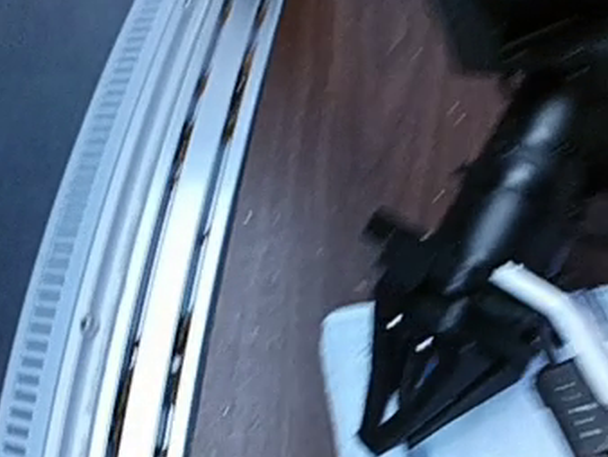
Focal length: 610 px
Operator: If I'm looking through this camera, how far away is the point at (416,272)?
Robot: 9.9 in
Operator: If I'm looking through this camera, how far away is the point at (592,402)?
Robot: 7.5 in
Operator: If I'm looking through this camera, how far away is the point at (268,344)?
Robot: 13.2 in
